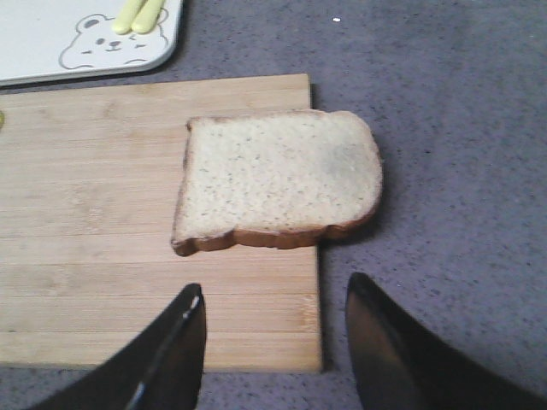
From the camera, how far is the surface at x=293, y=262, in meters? 0.266 meters.
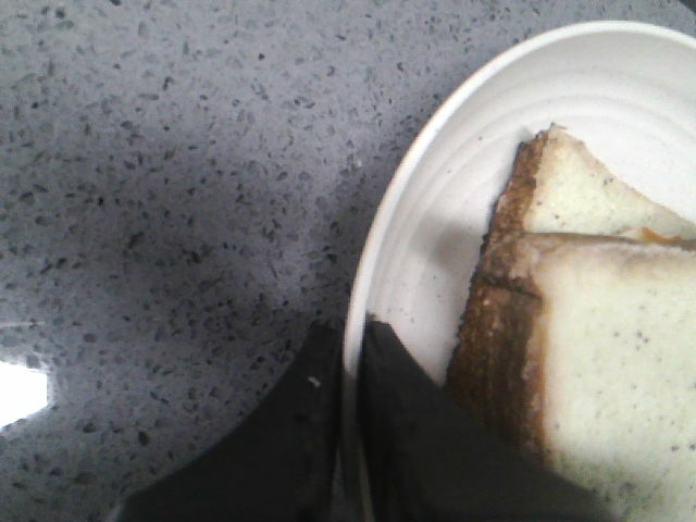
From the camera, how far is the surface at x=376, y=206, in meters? 0.140 meters.
